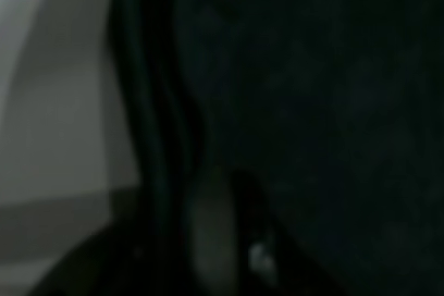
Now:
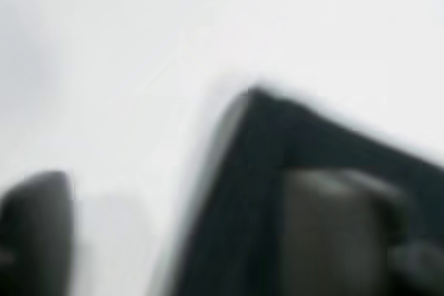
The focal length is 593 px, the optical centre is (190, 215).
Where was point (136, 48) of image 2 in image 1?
out of view
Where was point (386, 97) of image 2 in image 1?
out of view
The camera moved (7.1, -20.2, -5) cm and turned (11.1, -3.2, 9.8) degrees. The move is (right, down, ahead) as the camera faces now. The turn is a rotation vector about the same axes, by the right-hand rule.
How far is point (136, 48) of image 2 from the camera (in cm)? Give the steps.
Same point in image 1: out of view, so can't triangulate
Depth ≈ 18.3 cm
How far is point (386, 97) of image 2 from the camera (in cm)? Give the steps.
Same point in image 1: out of view, so can't triangulate
Depth ≈ 19.8 cm
